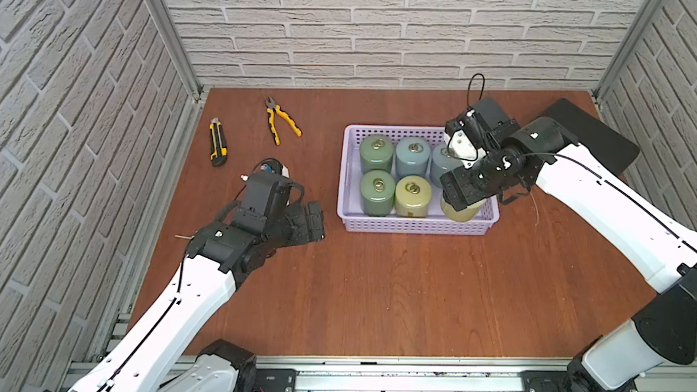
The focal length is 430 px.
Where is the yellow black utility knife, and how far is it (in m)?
(219, 154), 1.068 m
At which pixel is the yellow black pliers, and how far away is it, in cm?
(273, 108), 116.3 cm
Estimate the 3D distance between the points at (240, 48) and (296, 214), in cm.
62.1
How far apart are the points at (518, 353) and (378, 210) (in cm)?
39.6
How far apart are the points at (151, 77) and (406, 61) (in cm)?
65.4
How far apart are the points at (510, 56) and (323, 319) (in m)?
0.824
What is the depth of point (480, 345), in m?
0.815
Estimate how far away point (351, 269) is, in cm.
90.6
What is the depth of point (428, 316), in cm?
84.4
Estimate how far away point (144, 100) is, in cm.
100.5
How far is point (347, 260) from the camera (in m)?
0.912
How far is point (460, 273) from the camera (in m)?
0.897
